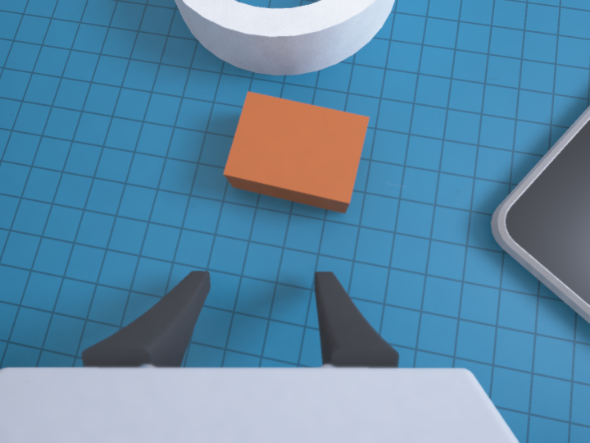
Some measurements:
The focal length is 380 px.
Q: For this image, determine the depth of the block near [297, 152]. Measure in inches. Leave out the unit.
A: 5.2
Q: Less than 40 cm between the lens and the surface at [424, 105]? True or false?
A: True.
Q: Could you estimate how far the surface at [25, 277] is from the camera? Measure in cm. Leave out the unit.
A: 14.4
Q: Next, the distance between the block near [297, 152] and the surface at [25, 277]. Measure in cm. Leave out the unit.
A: 11.4
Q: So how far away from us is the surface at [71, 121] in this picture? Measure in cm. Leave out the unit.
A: 15.6
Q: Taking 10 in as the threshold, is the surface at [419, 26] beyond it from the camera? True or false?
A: False.
